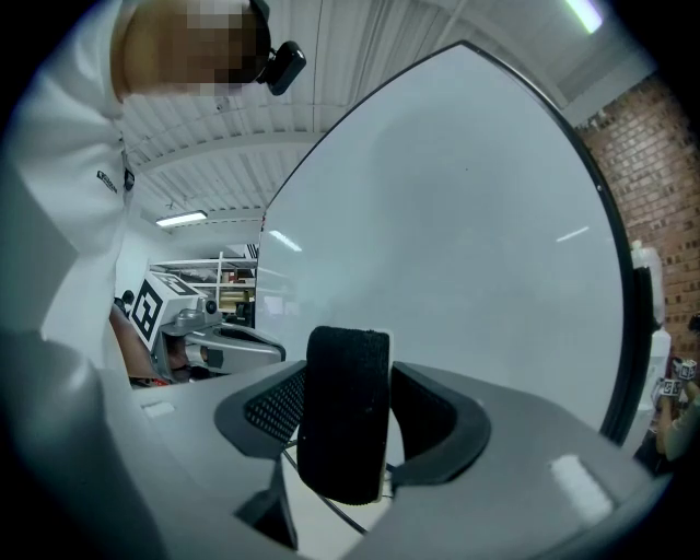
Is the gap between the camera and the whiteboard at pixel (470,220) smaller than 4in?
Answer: No
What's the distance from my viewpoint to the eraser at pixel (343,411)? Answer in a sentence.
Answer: The estimated depth of the eraser at pixel (343,411) from the camera is 3.5in.
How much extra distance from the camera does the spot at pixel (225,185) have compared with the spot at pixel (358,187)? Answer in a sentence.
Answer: Along the optical axis, the spot at pixel (225,185) lies beyond the spot at pixel (358,187) by 69.2in.
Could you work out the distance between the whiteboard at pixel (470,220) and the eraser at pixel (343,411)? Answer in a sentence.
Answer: The estimated distance from the eraser at pixel (343,411) to the whiteboard at pixel (470,220) is 9.5in.
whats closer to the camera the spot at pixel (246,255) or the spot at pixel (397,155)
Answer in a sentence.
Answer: Between the spot at pixel (246,255) and the spot at pixel (397,155), the one closer to the camera is the spot at pixel (397,155).
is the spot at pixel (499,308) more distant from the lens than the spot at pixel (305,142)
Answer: No
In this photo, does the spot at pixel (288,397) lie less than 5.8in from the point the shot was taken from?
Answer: Yes
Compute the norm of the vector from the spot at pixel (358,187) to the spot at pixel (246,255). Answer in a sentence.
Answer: The estimated distance from the spot at pixel (246,255) to the spot at pixel (358,187) is 163.0in.
